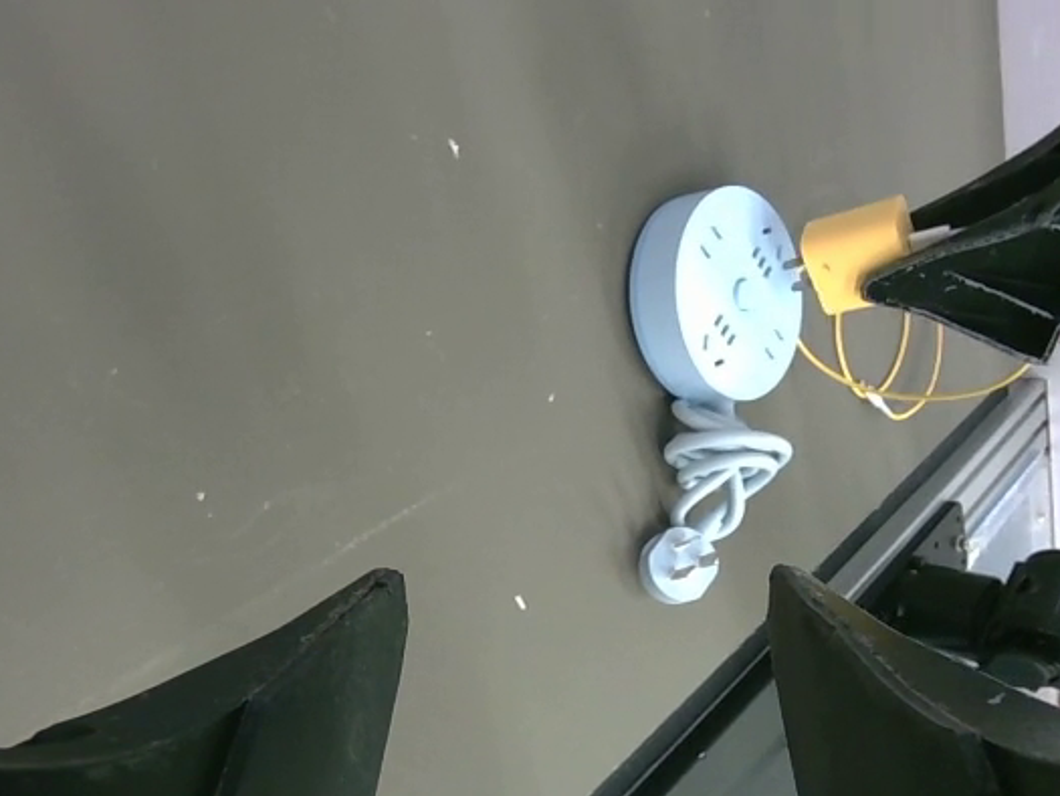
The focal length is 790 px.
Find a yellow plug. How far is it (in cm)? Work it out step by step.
Pixel: (855, 247)
Endpoints: (808, 273), (910, 242)
Span in pixels = sqrt((910 - 808)^2 + (273 - 242)^2) = 107 px
Physical span ≈ 4.4 cm
Distance from the camera = focal length * physical span / span in pixels = 790 * 4.4 / 107 = 32.5 cm
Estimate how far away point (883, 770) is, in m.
0.090
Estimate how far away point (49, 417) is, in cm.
21.9
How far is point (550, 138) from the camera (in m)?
0.323
